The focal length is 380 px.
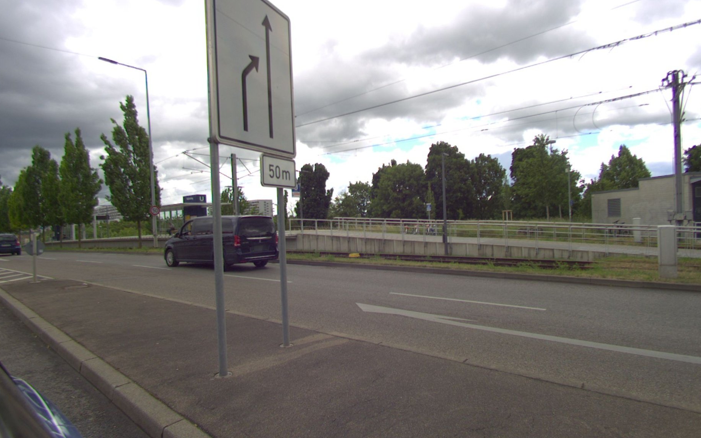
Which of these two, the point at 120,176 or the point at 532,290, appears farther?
the point at 120,176

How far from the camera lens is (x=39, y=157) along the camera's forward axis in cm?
3878

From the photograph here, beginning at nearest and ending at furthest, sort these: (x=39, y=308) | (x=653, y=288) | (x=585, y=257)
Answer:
(x=39, y=308), (x=653, y=288), (x=585, y=257)

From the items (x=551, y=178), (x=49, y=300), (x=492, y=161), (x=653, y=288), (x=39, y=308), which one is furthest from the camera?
(x=492, y=161)

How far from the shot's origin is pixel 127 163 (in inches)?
996

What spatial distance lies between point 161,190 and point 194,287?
19.8 metres

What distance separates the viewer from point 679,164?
62.5 ft

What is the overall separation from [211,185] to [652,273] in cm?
1078

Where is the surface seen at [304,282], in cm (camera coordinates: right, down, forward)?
(-122, 164, 1008)

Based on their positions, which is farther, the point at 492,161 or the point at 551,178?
the point at 492,161

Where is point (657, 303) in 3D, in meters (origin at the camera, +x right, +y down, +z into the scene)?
(5.31, 1.42, 6.61)

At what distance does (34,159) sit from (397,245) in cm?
4060

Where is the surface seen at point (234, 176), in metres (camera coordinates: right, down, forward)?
(-9.46, -3.33, 31.08)

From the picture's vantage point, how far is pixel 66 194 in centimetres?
3171

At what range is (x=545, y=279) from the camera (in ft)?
30.5

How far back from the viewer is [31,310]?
21.0ft

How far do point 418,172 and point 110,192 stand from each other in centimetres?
3085

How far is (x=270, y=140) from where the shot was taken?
3989mm

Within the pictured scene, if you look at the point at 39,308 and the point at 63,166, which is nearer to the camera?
the point at 39,308

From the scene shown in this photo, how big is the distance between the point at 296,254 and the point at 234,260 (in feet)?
6.65

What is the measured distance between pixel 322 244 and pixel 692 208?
2182cm

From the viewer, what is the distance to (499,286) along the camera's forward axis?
8.69 metres

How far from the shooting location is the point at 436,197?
145 feet
